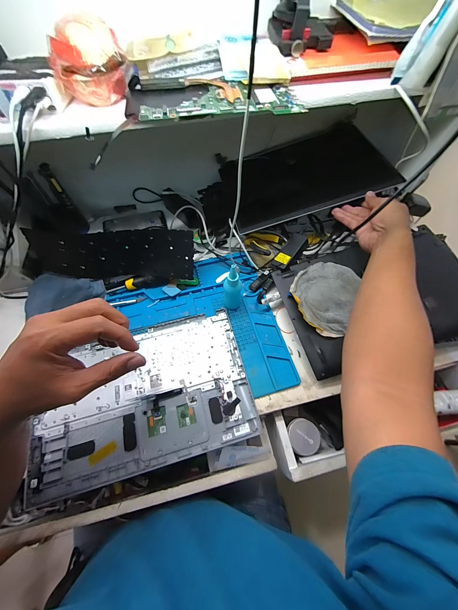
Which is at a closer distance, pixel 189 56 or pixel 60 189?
pixel 189 56

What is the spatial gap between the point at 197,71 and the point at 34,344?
475 mm

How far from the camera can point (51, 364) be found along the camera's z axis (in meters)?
0.206

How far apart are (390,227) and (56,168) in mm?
714

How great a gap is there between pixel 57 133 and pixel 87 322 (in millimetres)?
302

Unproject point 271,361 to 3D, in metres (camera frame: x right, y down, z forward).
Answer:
(0.081, 0.108, 0.439)

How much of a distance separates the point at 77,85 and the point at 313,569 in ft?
2.053

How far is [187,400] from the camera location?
1.323ft

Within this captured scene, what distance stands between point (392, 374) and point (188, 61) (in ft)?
1.808

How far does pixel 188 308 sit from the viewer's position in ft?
1.605

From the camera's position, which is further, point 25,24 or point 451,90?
point 25,24

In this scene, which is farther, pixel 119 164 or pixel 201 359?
pixel 119 164

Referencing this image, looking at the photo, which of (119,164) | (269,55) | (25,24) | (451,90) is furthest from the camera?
(119,164)

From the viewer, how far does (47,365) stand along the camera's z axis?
20.5cm

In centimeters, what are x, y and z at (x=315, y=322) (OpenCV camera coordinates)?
(16.1, 3.3, 43.0)

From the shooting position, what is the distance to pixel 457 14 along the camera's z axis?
21.3 centimetres

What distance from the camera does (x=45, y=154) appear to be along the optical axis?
51.0cm

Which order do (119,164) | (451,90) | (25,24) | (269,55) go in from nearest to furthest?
(451,90), (269,55), (25,24), (119,164)

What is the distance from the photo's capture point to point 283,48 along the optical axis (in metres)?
0.366

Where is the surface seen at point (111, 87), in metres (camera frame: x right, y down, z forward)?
(-0.165, -0.306, 0.324)

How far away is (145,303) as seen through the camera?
0.497 metres

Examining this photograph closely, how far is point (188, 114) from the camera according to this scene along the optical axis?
1.052 feet

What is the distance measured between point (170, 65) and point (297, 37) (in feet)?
0.668
